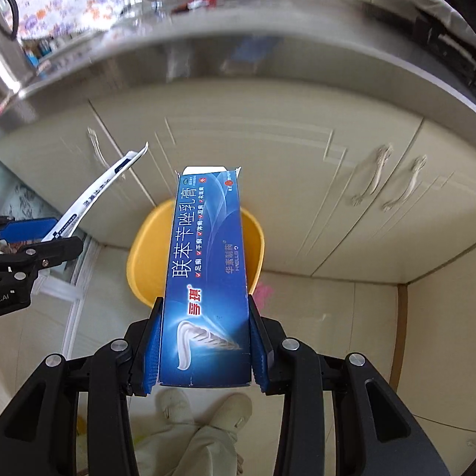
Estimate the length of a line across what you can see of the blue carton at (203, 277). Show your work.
Real span ≈ 3.7 cm
Edge pixels: (167, 277), (246, 277)
Apparent span = 246 − 167 = 79 px
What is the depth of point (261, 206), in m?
0.41
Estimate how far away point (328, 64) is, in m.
0.13
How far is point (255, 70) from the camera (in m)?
0.16
